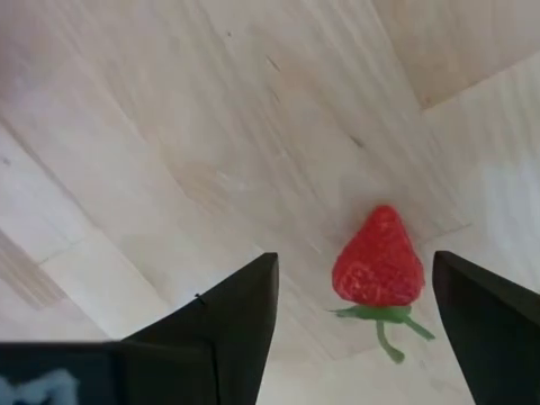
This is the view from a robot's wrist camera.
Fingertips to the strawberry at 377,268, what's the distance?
2.1 cm
